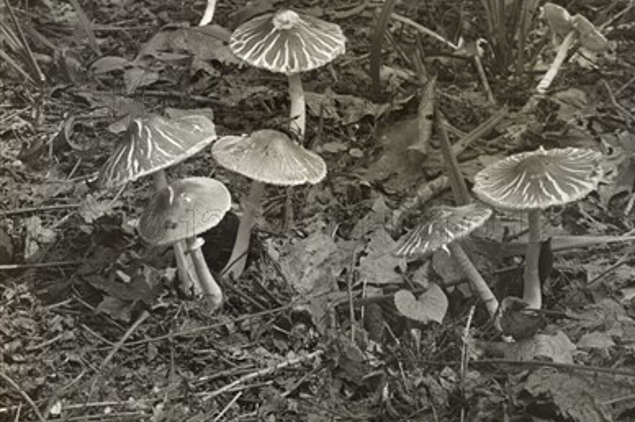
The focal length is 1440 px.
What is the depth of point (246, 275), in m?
0.788
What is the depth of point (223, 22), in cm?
84.7
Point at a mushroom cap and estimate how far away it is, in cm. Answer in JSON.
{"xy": [539, 179], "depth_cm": 77.7}
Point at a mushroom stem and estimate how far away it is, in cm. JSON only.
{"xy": [180, 251], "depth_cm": 78.0}
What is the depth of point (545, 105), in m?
0.847
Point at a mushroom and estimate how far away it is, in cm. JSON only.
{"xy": [154, 159], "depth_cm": 77.4}
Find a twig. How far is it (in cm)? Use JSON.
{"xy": [262, 373], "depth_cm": 75.9}
